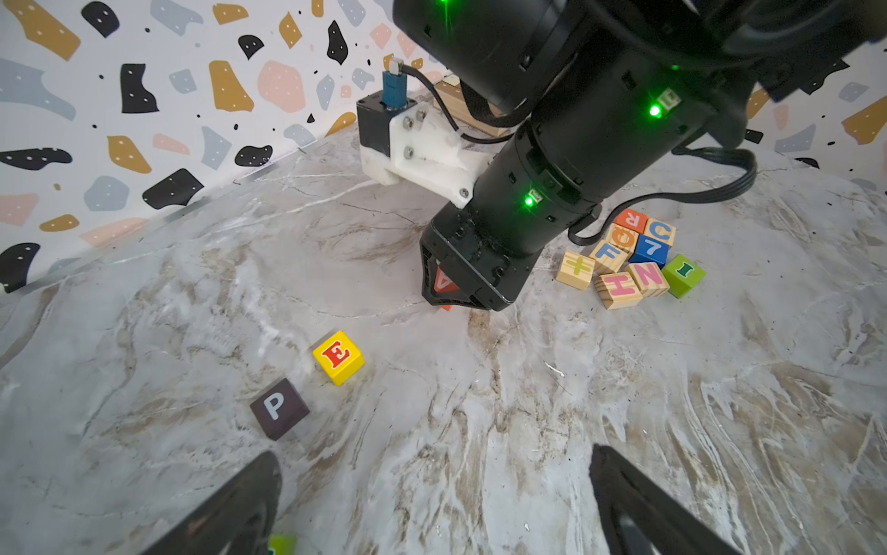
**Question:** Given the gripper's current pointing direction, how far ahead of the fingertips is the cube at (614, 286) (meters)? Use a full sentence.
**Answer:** The approach depth from the fingertips to the cube at (614, 286) is about 0.203 m.

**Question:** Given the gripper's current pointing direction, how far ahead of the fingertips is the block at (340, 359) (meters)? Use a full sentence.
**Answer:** The approach depth from the fingertips to the block at (340, 359) is about 0.133 m.

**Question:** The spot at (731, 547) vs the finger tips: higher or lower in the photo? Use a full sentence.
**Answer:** The spot at (731, 547) is lower in the photo.

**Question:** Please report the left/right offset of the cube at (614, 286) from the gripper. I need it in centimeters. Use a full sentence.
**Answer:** The left/right displacement of the cube at (614, 286) relative to the tool tip is 16.8 cm right.

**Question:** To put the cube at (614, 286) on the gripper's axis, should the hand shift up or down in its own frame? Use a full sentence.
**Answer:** In the tool frame, the vertical direction toward the cube at (614, 286) is down.

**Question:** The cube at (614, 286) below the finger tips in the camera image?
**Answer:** No.

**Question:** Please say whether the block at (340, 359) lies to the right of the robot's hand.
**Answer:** no

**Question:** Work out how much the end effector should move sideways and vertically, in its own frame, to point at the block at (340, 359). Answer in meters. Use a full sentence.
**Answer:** The sideways and vertical offset from the gripper's axis to the block at (340, 359) is 0.077 m left and 0.069 m down.

